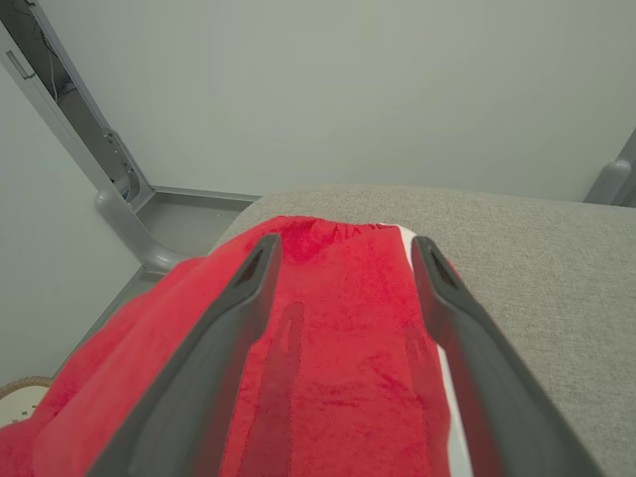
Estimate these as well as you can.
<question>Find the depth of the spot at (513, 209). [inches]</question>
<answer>10.7 inches or so.</answer>
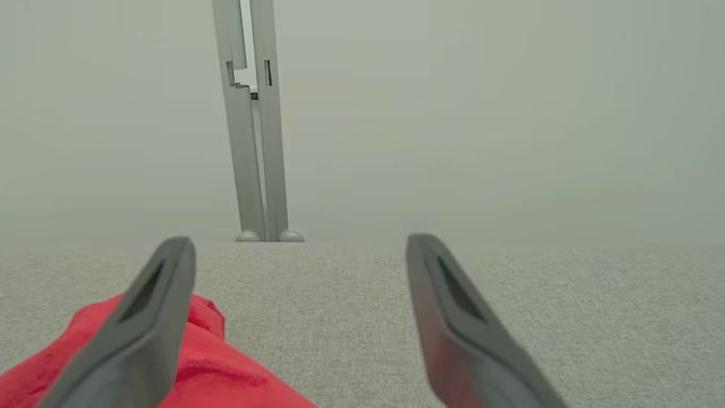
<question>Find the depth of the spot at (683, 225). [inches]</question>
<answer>31.5 inches or so.</answer>
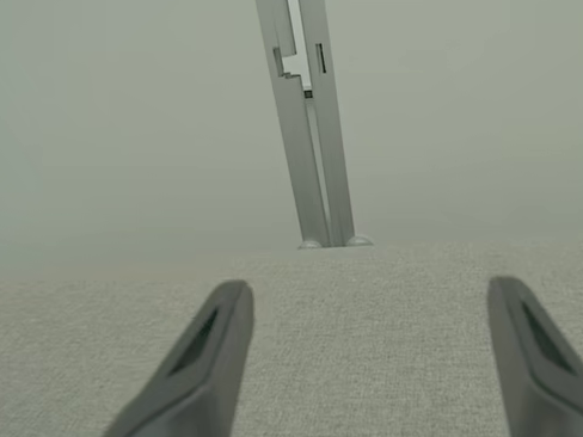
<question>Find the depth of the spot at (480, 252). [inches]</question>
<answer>17.8 inches or so.</answer>
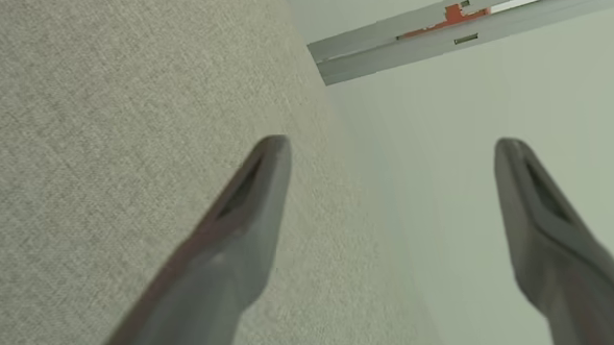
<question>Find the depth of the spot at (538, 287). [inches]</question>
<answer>3.2 inches or so.</answer>
